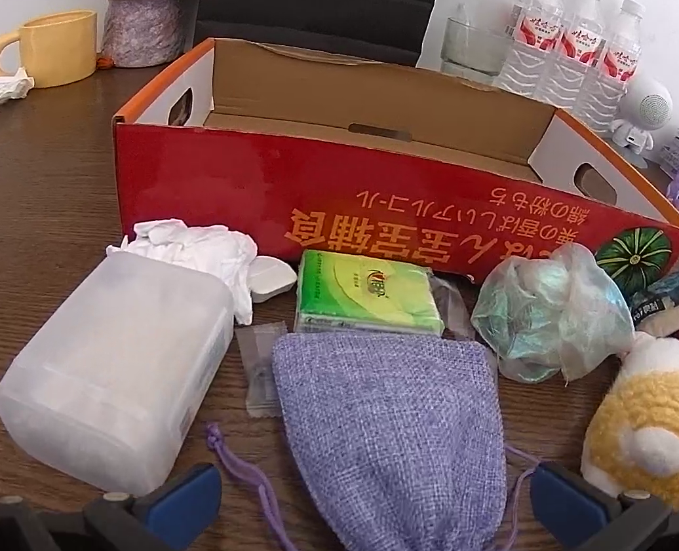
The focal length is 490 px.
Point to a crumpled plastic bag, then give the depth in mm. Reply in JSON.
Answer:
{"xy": [550, 314], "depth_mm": 210}

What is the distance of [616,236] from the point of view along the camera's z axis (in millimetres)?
247

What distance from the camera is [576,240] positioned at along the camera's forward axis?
249 millimetres

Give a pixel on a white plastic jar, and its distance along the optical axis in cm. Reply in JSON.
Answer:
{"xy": [118, 360], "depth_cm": 14.8}

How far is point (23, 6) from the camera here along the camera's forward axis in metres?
0.547

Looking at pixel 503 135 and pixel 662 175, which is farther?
pixel 662 175

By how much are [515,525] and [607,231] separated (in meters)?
0.170

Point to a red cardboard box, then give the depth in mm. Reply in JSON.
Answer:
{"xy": [314, 202], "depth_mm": 234}

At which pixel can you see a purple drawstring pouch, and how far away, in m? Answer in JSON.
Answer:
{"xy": [393, 432], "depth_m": 0.153}

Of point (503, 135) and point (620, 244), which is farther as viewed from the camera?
point (503, 135)

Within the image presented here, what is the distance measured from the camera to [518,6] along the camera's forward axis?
0.539 meters

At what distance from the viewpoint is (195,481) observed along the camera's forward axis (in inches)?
4.44

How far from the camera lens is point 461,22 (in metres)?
0.576

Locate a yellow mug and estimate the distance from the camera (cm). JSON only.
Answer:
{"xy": [52, 48], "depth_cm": 43.7}

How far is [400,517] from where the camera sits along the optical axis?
0.132 meters

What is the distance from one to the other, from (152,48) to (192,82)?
26.1cm

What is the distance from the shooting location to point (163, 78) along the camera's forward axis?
10.34 inches

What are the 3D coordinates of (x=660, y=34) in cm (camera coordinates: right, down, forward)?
(46.1, -38.4, 55.1)

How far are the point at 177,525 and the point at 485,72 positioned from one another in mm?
598

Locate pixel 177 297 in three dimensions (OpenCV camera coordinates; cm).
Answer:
(-6.1, 0.7, 17.9)

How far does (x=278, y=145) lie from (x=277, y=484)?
143 mm

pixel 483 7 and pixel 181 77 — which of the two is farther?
pixel 483 7

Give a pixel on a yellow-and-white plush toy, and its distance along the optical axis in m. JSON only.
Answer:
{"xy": [655, 432], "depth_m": 0.148}
